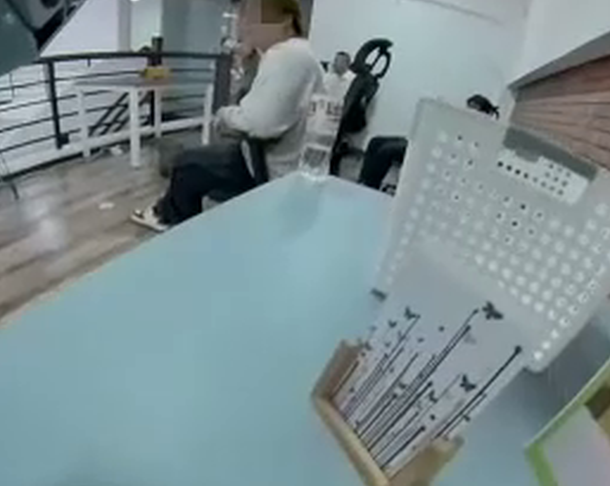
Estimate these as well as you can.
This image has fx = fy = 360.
### Of the spot at (354, 425) and the spot at (323, 283), which sits deeper in the scene? Tell me briefly.
The spot at (323, 283) is further away.

### I'd like the distance from the camera to the spot at (221, 408). Tell me briefly.
Roughly 234 mm.

### Camera-wise, the spot at (345, 451) or the spot at (478, 183), which is closer? Tell me briefly.
The spot at (345, 451), it seems.

### Depth of the spot at (323, 399) from the viewer? Tell me briefly.
Roughly 255 mm.

### What's the camera's distance to the spot at (131, 368)? Tell me briefly.
Depth: 245 mm.

### What is the direct line distance between the spot at (354, 425) and the spot at (478, 183)? Tell me briefly.
Roughly 242 mm.

